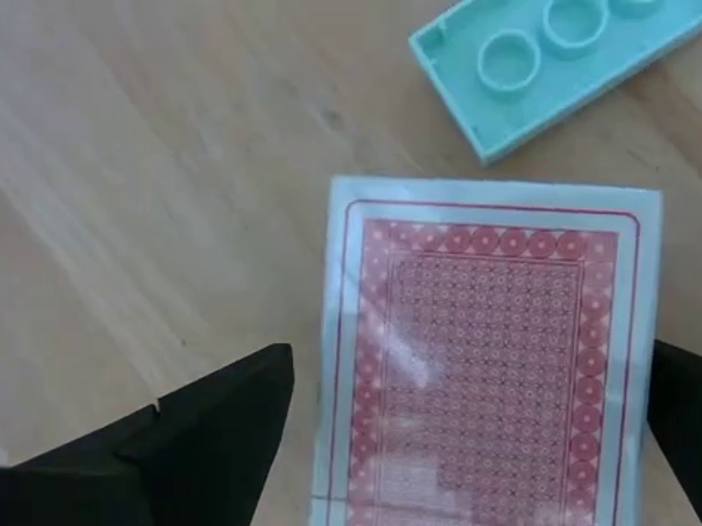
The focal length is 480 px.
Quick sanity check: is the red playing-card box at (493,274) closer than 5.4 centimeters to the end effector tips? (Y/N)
Y
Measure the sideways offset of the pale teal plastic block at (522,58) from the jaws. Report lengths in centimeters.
It's 1.2 centimeters right.
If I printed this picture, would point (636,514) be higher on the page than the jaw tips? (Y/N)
N.
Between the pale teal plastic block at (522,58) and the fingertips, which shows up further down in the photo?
In the photo, the fingertips appear further down.
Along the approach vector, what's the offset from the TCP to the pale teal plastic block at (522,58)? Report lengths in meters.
Still 0.011 meters.
